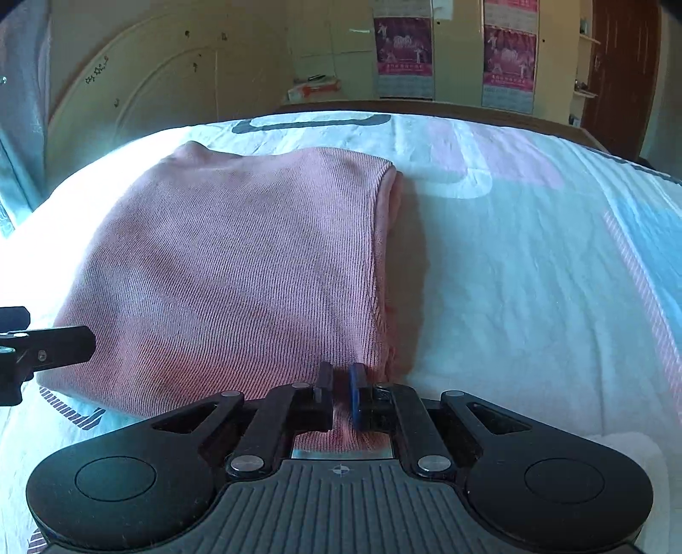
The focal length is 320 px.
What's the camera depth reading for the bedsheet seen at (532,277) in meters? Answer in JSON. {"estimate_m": 0.195}
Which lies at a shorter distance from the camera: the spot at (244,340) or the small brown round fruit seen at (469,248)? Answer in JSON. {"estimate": null}
